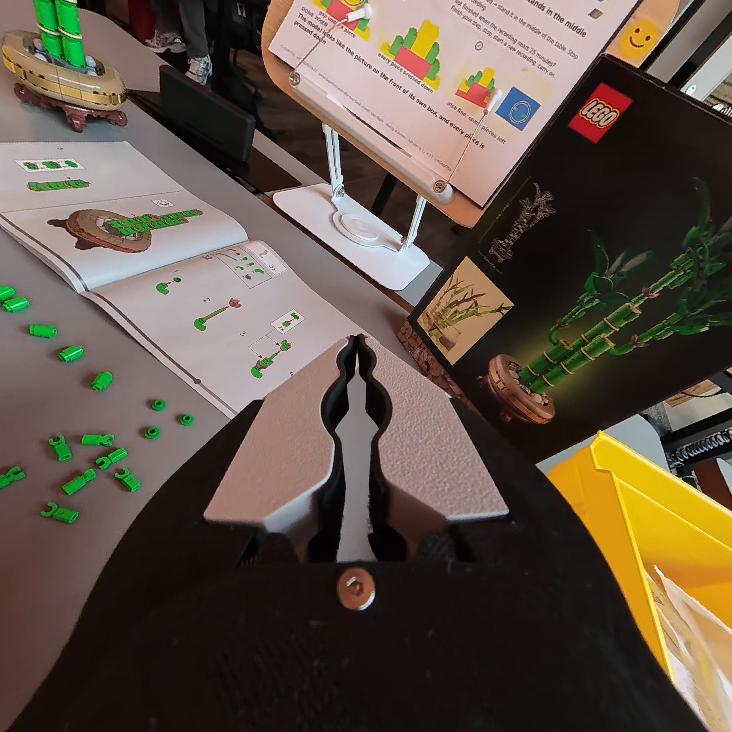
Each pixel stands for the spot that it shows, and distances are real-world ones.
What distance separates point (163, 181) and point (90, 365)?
26.2 cm

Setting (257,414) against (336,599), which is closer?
(336,599)

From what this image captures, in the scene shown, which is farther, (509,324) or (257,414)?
(509,324)

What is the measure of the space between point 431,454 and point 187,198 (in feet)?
1.359

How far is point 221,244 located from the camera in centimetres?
33.4

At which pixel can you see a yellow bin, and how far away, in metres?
(659,533), 0.272 metres

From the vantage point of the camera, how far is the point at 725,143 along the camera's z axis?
17.4 cm

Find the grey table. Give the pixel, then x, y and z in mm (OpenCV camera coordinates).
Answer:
(31, 583), at (-153, 99, 143)

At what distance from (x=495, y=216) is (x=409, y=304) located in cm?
17.8

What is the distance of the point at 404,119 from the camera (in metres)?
0.323

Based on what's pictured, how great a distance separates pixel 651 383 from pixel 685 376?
1.7 cm

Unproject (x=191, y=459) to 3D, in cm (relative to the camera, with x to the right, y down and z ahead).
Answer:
(-4.2, 2.3, 7.6)

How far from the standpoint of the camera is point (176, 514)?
6.4 cm

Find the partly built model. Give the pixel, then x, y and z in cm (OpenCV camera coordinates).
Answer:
(62, 69), at (-30.2, -29.5, 31.3)

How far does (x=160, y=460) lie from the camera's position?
195mm

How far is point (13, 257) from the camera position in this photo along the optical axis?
23.2cm

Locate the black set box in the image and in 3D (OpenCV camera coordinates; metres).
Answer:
[598,254], at (0.161, -0.077, 0.223)

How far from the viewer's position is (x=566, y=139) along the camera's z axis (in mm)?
222

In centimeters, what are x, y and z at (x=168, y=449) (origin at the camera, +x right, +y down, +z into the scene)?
(-12.5, 5.3, 20.1)

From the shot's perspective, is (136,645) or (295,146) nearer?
(136,645)

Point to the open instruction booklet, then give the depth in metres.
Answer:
(167, 274), 0.276 metres

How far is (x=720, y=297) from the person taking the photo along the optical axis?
18.7 centimetres

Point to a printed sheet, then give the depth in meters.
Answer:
[413,61], 0.310 meters
